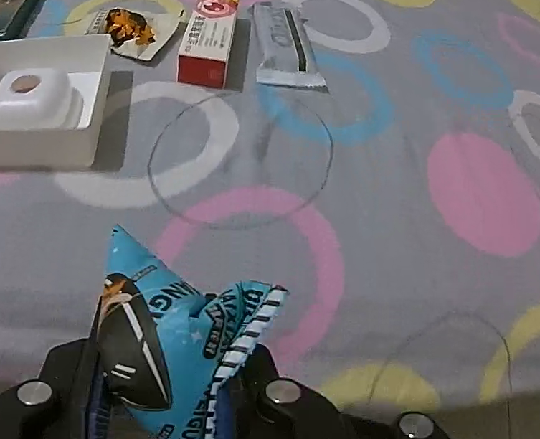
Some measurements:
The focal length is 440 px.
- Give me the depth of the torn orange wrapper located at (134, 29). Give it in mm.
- 302 mm
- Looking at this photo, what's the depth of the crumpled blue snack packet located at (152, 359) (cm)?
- 8 cm
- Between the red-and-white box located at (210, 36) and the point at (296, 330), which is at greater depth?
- The red-and-white box located at (210, 36)
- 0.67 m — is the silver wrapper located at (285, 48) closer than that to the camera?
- Yep
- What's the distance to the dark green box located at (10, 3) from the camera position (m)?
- 0.29 m
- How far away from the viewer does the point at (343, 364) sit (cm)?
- 21 cm
